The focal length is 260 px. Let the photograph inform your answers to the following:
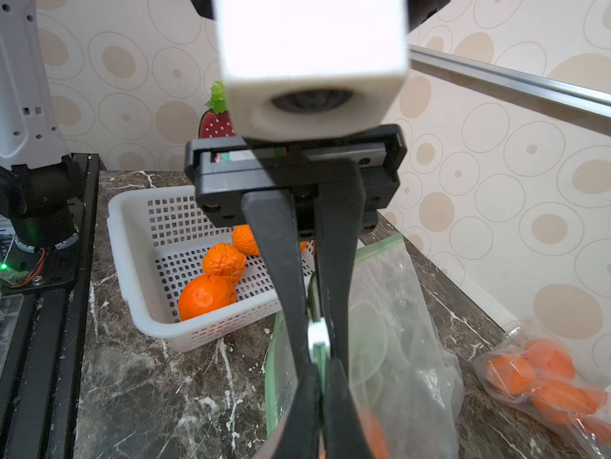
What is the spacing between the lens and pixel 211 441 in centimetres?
29.1

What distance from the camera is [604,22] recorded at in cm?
40.0

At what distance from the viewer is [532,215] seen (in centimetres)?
51.5

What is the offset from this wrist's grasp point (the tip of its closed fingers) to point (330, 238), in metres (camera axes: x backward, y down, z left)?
(-0.012, -0.047, -0.004)

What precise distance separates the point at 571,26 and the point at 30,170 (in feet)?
2.891

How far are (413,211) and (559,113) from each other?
375mm

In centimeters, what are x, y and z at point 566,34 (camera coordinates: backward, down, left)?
(-44.1, -33.7, -48.8)

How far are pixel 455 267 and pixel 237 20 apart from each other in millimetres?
762

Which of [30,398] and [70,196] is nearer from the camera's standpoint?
[30,398]

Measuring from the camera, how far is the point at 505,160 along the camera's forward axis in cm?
54.7

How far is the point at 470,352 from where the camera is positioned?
0.469 meters

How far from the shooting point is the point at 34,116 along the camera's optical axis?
31.7 cm

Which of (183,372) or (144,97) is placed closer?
(183,372)

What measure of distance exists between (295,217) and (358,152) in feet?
0.141

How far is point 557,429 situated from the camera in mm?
360

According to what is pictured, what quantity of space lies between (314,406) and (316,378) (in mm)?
12

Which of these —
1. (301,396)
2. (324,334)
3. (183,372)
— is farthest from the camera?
(183,372)

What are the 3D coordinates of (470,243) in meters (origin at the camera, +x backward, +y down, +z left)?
(-0.630, 0.033, -0.426)

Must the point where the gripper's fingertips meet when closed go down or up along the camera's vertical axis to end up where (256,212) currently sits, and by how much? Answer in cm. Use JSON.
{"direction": "up", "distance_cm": 5.7}

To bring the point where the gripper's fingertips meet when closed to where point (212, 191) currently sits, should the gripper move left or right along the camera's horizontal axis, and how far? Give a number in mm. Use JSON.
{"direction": "left", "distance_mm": 44}

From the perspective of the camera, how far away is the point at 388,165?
128 mm

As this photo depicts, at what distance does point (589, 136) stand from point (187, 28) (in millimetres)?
853

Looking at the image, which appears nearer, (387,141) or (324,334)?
(324,334)

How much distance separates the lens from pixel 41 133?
33.0cm

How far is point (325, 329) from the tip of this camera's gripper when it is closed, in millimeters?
15

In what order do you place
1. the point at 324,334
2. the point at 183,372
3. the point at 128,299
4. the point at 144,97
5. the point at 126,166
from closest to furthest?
the point at 324,334, the point at 128,299, the point at 183,372, the point at 144,97, the point at 126,166

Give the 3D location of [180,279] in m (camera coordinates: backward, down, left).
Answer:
(-0.439, 0.077, 0.205)
